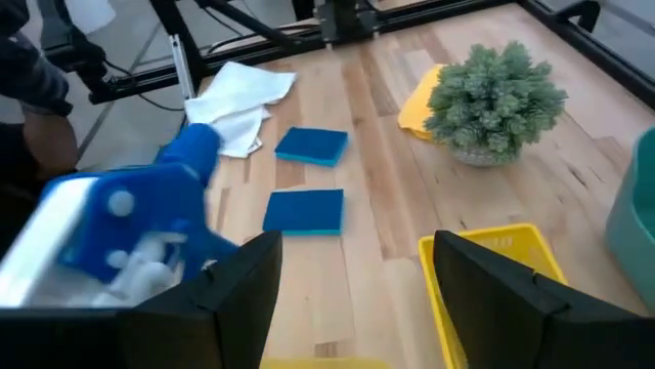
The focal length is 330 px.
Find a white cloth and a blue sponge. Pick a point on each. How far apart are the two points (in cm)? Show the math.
White cloth: at (247, 87), depth ≈ 66.0 cm
Blue sponge: at (303, 211), depth ≈ 44.6 cm
Offset in the image plane ≈ 26.2 cm
Depth offset = 66.0 − 44.6 = 21.4 cm
Distance = √(offset in the image plane² + depth offset²) = √(26.2² + 21.4²) = 33.8 cm
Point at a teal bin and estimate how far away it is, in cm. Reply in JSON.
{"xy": [630, 220], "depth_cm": 29.2}
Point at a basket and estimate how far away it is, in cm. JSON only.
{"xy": [515, 240], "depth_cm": 33.0}
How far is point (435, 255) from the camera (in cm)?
10.3
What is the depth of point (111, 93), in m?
0.81
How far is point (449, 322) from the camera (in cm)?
31.4
